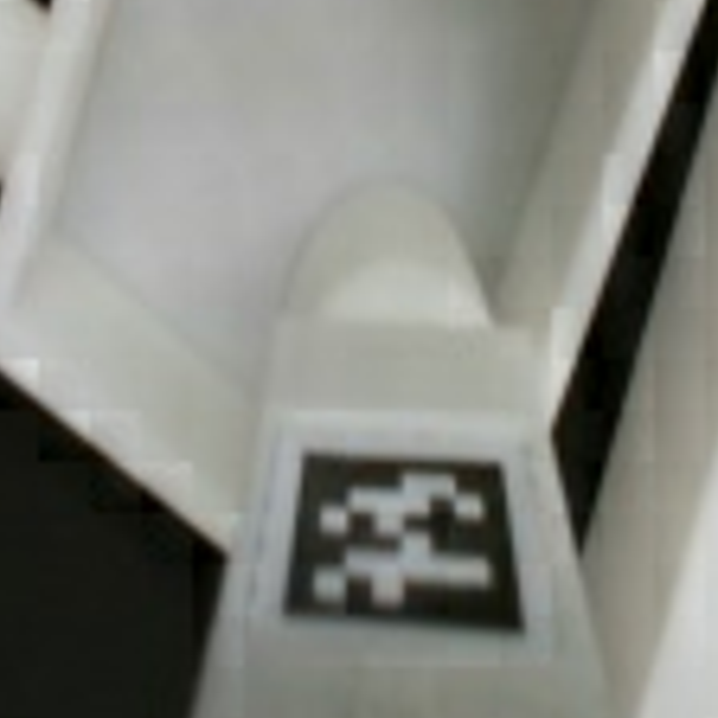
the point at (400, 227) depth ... 15 centimeters
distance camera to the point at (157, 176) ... 15 centimeters
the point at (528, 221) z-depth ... 15 centimeters
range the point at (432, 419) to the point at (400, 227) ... 6 centimeters
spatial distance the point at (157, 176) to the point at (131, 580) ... 4 centimeters
